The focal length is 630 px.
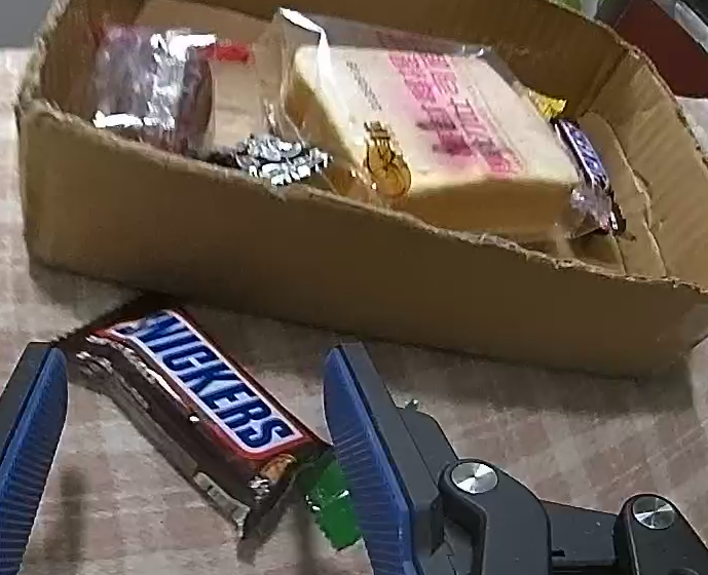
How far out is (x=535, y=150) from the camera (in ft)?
0.766

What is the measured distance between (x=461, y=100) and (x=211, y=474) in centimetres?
15.6

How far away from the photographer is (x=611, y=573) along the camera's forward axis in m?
0.080

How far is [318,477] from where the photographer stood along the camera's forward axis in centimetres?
17.3

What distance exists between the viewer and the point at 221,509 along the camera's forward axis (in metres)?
0.160

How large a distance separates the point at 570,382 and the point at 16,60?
0.256 meters

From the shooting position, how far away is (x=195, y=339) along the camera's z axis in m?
0.163

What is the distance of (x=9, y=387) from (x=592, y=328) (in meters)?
0.175

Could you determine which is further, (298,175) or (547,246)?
(547,246)

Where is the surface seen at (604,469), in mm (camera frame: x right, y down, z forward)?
(97, 69, 219)

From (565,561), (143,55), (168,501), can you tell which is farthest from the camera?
(143,55)

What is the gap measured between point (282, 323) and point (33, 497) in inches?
4.60

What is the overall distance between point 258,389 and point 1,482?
0.091 meters

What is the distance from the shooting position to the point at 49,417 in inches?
4.04

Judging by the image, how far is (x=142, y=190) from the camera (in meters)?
0.141

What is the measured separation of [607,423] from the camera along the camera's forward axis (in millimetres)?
232

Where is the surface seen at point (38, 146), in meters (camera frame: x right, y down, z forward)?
(-0.073, -0.032, 0.132)

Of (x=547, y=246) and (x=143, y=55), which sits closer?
(x=143, y=55)

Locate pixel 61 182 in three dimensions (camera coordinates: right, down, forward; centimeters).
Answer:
(-7.1, -2.5, 14.0)

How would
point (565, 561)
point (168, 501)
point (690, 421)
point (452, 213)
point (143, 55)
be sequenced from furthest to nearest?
point (690, 421)
point (452, 213)
point (143, 55)
point (168, 501)
point (565, 561)

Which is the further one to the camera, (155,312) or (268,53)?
(268,53)

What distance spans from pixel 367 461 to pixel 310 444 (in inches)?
2.55

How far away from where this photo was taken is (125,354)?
6.07 inches
